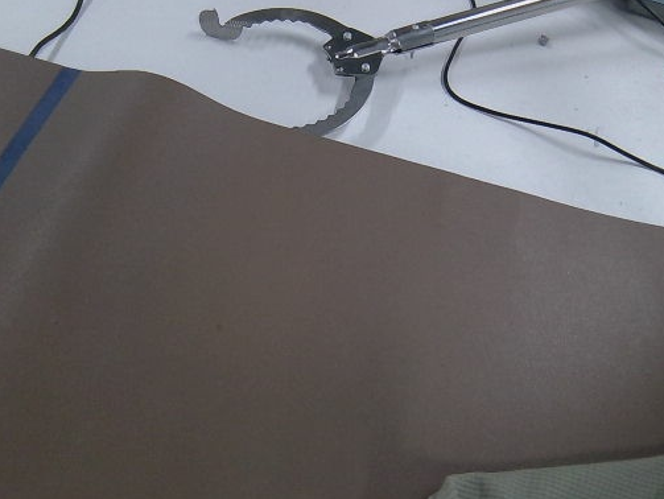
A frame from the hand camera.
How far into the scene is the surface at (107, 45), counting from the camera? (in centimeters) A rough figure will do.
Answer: Estimated at 48 cm.
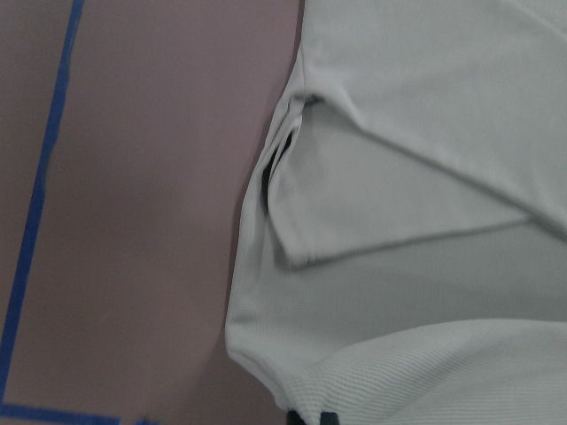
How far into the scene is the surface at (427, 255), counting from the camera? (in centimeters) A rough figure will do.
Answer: Estimated at 34 cm.
